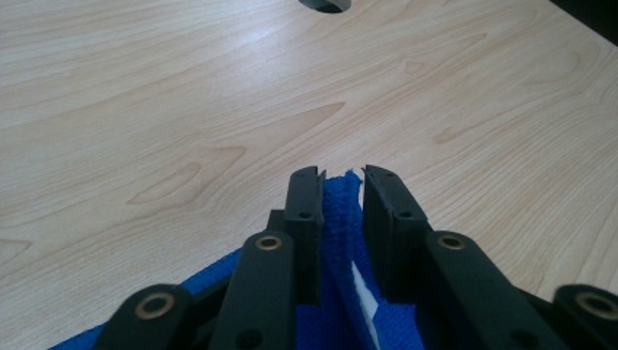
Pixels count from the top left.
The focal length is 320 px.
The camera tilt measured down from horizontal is 57°.
